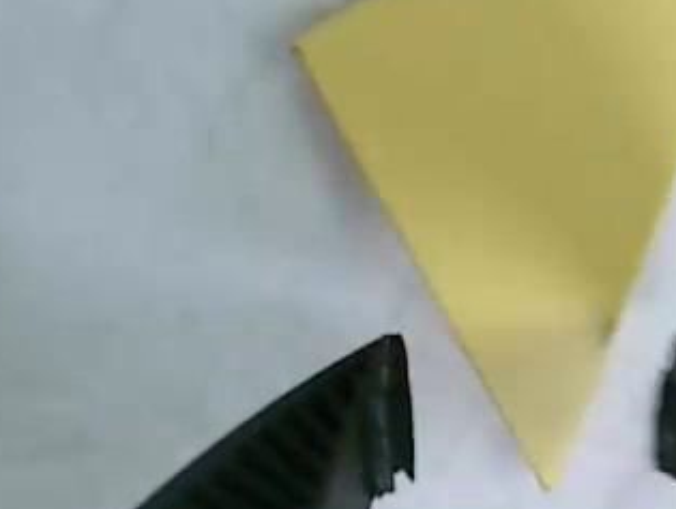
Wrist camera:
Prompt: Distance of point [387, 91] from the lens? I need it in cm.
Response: 12.6 cm

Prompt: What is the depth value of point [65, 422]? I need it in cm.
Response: 15.6 cm

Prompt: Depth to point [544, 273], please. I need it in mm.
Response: 133 mm

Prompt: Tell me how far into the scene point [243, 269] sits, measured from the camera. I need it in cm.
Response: 14.4 cm

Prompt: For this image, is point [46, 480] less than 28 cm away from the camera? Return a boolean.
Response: true

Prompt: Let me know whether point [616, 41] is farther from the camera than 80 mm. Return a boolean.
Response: true

